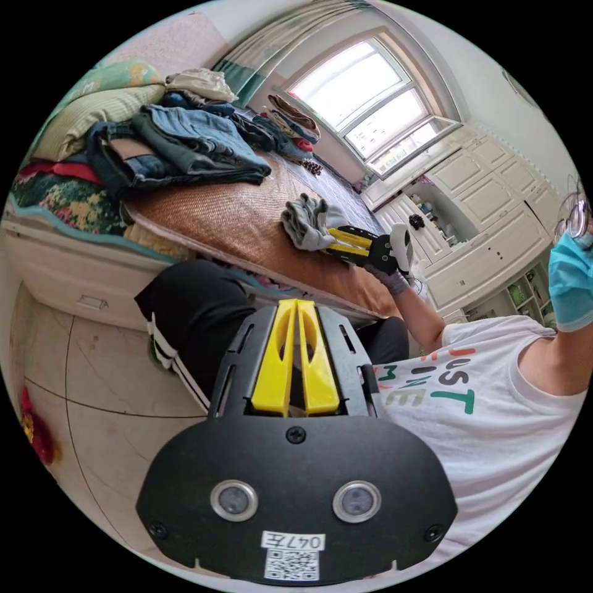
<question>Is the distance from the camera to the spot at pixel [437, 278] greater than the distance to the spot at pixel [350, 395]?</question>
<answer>yes</answer>
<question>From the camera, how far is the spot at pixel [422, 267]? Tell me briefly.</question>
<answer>Close to 6.5 feet.</answer>
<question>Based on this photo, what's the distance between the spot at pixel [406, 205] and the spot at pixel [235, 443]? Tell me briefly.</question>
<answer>approx 10.8 feet</answer>
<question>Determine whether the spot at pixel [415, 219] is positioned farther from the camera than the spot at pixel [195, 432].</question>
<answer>yes</answer>
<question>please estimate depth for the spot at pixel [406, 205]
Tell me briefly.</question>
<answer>Looks like 7.5 feet.</answer>
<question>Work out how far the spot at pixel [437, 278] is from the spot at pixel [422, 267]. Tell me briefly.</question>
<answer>Somewhere around 0.8 feet.</answer>
